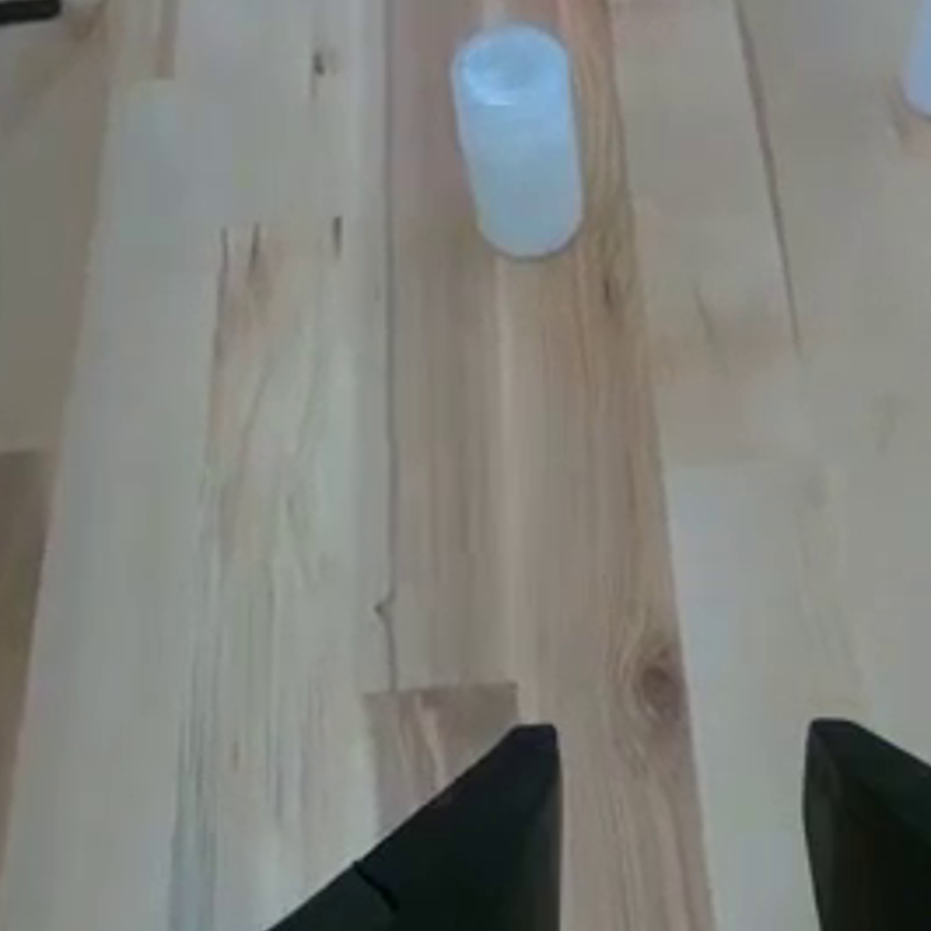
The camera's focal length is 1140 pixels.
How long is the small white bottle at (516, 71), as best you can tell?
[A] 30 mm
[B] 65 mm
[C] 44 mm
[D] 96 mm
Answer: [B] 65 mm
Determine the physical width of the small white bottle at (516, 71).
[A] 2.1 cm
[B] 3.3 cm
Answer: [B] 3.3 cm
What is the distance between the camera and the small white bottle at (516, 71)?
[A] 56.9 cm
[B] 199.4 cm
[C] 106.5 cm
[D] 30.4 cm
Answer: [D] 30.4 cm
